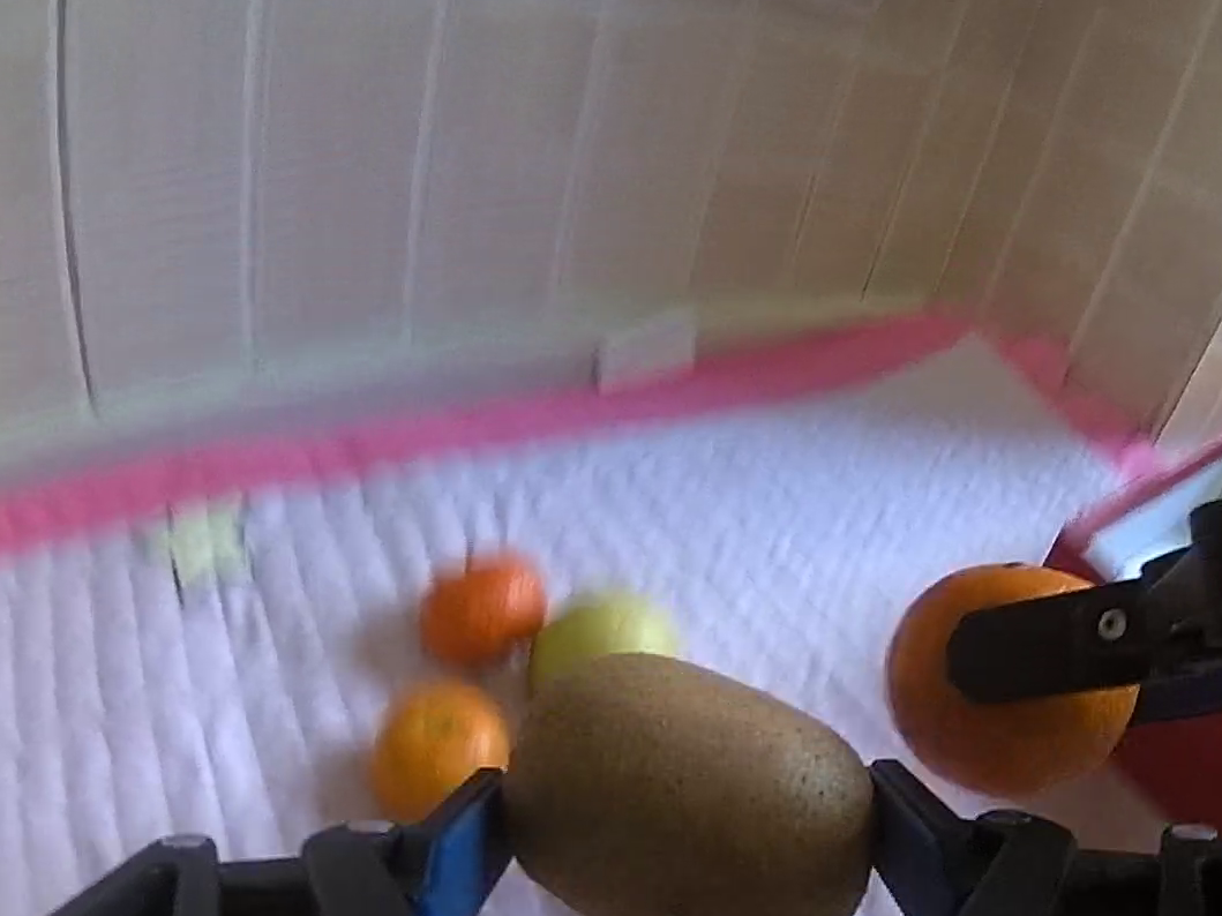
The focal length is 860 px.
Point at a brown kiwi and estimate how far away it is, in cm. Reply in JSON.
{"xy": [673, 802], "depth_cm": 12.1}
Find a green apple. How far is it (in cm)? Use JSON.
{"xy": [597, 624], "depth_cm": 24.3}
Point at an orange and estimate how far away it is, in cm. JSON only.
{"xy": [442, 728], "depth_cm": 21.7}
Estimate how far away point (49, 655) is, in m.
0.216
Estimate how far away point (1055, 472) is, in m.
0.429
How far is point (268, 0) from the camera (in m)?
0.230
